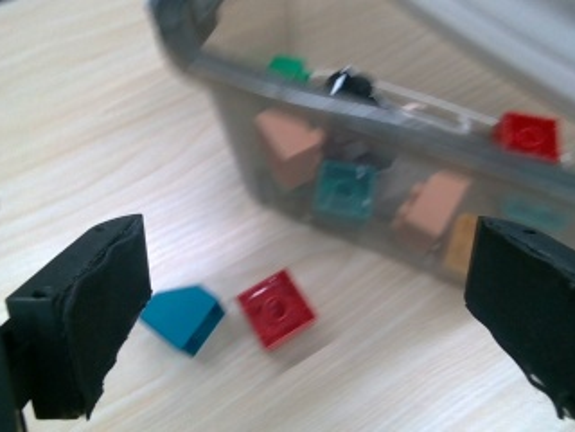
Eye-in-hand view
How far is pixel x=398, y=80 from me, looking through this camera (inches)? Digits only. 11.9
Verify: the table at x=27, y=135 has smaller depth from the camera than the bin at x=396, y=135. no
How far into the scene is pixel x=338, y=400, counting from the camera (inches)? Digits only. 8.1
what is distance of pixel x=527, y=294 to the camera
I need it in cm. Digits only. 7.8
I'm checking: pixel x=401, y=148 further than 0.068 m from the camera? yes
